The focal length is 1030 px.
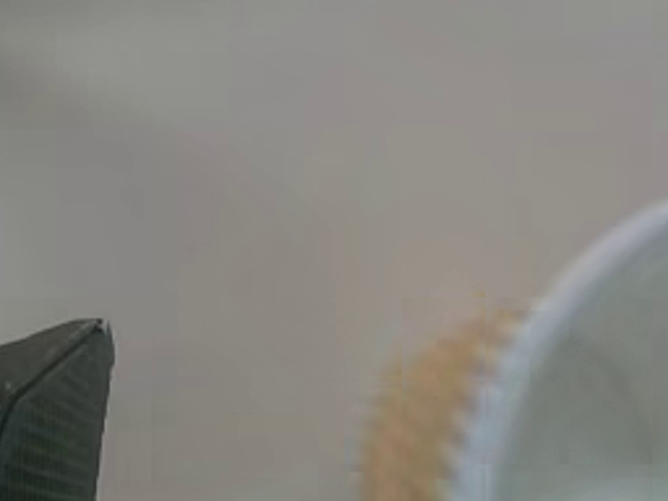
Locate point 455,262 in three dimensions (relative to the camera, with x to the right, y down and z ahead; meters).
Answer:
(0.022, 0.002, 0.187)

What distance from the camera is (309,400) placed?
0.18 metres

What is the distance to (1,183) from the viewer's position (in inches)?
6.63

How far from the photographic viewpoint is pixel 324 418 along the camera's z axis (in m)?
0.18

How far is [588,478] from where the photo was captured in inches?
7.14

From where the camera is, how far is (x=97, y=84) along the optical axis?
175mm

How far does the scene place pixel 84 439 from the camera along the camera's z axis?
3.64 inches

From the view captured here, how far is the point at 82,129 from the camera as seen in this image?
17.3 cm

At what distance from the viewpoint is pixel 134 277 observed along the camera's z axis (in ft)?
0.57

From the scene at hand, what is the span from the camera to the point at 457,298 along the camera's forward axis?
186 mm
